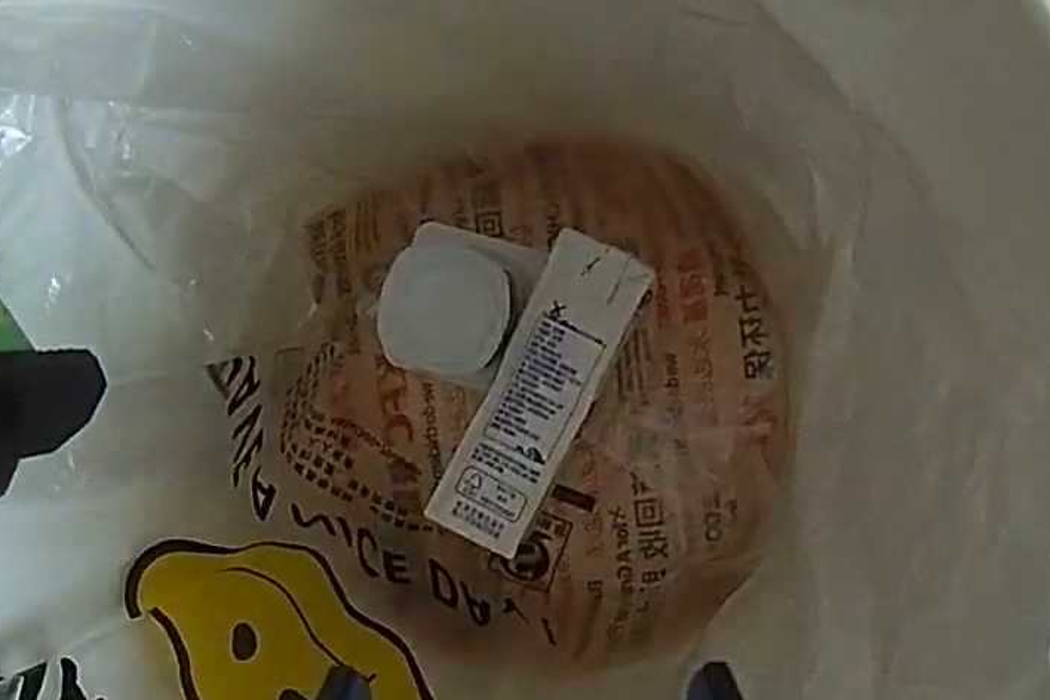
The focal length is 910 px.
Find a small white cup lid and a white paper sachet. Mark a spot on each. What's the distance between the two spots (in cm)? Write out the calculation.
Small white cup lid: pixel (441, 312), depth ≈ 32.3 cm
White paper sachet: pixel (537, 408), depth ≈ 32.6 cm
Difference across the image ≈ 4.9 cm
Depth difference = 32.6 − 32.3 = 0.3 cm
Distance = √(difference across the image² + depth difference²) = √(4.9² + 0.3²) = 4.9 cm
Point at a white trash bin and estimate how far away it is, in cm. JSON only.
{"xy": [908, 97], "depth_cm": 10.5}
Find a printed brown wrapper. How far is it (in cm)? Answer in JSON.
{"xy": [685, 423], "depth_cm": 35.9}
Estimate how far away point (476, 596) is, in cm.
35.0
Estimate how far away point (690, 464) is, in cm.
36.0
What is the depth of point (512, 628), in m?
0.344
